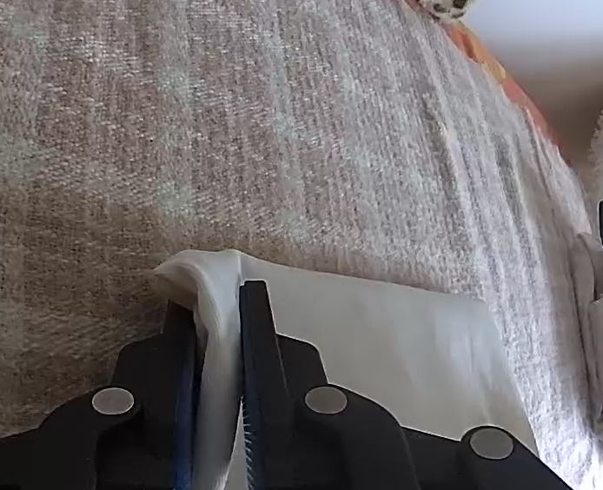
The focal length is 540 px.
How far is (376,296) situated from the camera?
19.3 cm

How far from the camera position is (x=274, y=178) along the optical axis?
17.7cm

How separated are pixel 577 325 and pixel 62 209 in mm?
487

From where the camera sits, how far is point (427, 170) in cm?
27.6

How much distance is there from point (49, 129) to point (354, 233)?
121mm

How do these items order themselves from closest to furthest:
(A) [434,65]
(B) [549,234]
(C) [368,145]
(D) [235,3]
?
(D) [235,3] → (C) [368,145] → (A) [434,65] → (B) [549,234]

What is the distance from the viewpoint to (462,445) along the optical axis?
0.249 feet

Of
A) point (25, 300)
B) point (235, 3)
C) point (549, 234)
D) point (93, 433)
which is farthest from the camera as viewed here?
point (549, 234)

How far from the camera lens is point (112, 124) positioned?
132mm

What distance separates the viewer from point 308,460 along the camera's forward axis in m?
0.078

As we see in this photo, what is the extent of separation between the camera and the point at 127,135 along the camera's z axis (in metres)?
0.135

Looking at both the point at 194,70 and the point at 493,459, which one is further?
the point at 194,70

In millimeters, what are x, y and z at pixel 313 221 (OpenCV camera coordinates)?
(4, -8, 186)

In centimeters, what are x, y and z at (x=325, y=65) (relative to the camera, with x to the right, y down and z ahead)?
(1.2, -7.8, 22.6)

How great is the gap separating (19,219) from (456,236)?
22.4 cm

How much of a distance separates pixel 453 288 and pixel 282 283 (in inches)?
5.05

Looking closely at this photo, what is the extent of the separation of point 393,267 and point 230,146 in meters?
0.091

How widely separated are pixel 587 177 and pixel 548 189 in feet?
1.204

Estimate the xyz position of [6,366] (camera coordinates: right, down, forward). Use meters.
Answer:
(-0.059, 0.027, 0.096)

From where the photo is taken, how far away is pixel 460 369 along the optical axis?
20.4cm

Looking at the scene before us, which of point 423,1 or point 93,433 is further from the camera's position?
point 423,1

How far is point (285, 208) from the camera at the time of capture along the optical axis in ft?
0.580

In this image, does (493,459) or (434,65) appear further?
(434,65)
